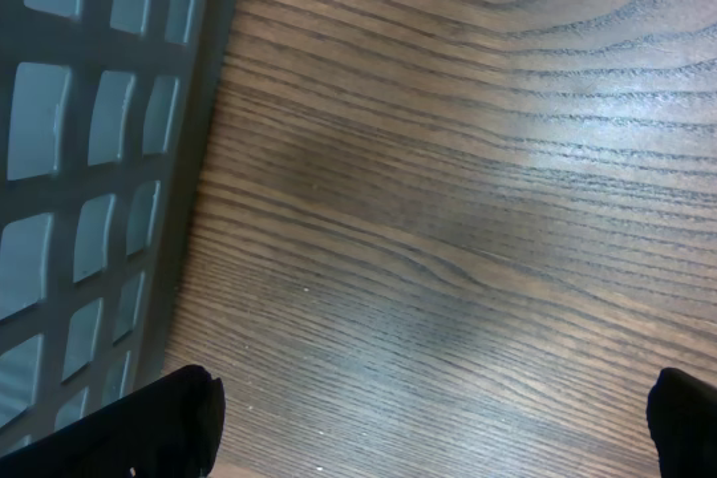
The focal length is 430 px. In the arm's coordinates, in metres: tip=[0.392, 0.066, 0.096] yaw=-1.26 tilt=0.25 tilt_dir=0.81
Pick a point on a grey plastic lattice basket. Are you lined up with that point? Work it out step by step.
Grey plastic lattice basket: pixel (108, 64)
Where the gripper would land: (446, 260)
Error right in the image: about -0.081 m
Error up in the image: about 0.072 m
Image right, in the arm's axes = (cos(yaw), sin(yaw)) = (cos(-1.26), sin(-1.26)) = (0.306, -0.952)
Image up, in the arm's axes = (-sin(yaw), cos(yaw)) = (0.952, 0.306)
Move = error right * image right + error up * image up = -0.081 * (0.306, -0.952) + 0.072 * (0.952, 0.306) = (0.044, 0.099) m
New position = tip + move = (0.392, 0.066) + (0.044, 0.099) = (0.436, 0.165) m
Distance to move = sqrt(0.044^2 + 0.099^2) = 0.108 m
Lined up (within 0.02 m)? 0.108 >= 0.02, so no
